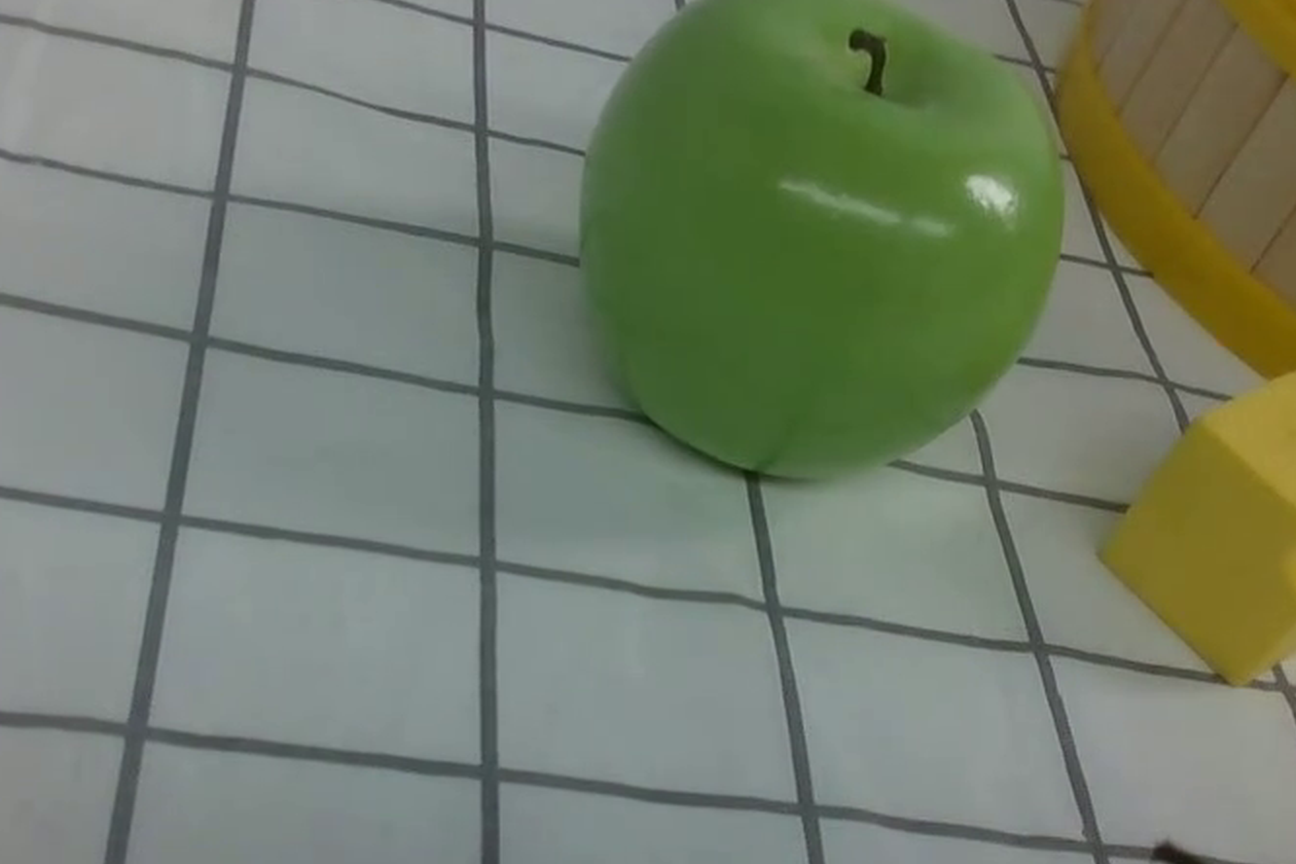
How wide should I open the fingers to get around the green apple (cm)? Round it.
8 cm
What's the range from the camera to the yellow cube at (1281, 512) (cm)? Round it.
29 cm from the camera.
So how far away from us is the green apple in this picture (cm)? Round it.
Looks like 26 cm.
